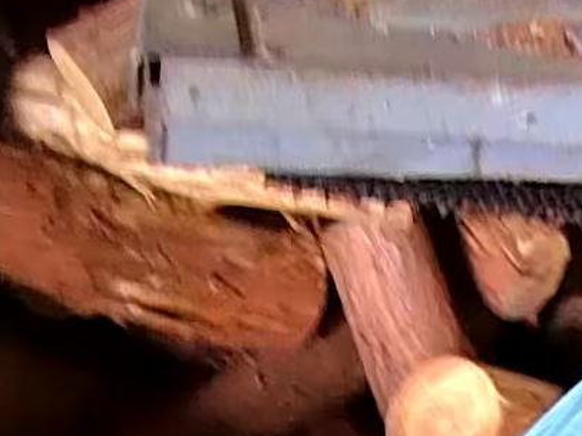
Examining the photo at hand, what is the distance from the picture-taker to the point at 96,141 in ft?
3.367

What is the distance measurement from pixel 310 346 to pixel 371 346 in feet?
0.311

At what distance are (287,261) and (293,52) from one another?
592 millimetres

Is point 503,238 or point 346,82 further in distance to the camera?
point 503,238

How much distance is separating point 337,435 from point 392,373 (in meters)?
0.107

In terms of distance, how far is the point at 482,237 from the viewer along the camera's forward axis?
3.790ft

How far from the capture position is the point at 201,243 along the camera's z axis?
104.9cm

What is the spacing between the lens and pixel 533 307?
4.163ft

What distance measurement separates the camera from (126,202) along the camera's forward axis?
1004 millimetres

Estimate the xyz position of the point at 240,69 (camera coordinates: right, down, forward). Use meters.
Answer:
(-0.029, -0.084, 0.482)

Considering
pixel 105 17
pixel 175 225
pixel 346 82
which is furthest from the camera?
pixel 175 225

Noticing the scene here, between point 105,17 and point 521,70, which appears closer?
point 521,70

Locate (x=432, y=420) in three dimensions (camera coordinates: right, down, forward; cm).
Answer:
(15.1, 21.6, 92.9)

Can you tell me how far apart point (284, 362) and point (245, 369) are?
0.172 ft

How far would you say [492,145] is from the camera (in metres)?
0.529

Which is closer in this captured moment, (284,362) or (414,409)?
(414,409)

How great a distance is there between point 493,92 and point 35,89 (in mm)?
694

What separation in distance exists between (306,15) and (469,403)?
19.09 inches

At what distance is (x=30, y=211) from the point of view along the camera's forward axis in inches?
37.73

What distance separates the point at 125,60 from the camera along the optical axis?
84.5 cm

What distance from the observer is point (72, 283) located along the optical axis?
1.002m

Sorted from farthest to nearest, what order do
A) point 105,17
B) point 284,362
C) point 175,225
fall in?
point 284,362 > point 175,225 > point 105,17

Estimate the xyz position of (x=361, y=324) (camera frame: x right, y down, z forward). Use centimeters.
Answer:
(9.0, 13.5, 110.1)
